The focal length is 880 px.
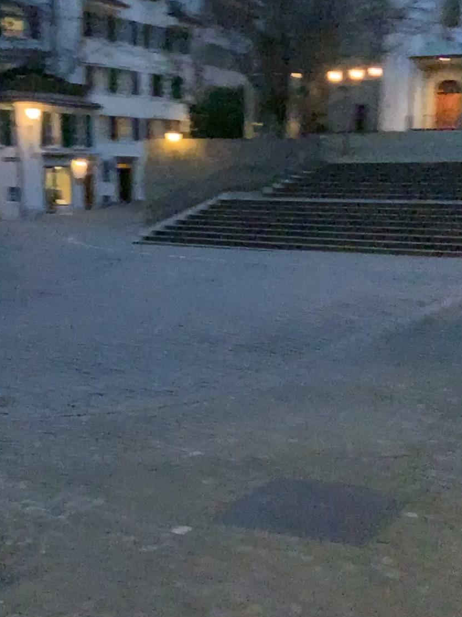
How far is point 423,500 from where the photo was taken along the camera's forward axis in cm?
445

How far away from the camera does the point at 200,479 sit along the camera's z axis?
490cm

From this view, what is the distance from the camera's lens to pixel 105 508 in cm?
448

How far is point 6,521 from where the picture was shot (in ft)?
14.2

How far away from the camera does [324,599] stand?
3.33 meters

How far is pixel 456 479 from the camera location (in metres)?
4.74

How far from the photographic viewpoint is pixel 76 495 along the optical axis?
468cm

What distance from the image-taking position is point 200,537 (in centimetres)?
404
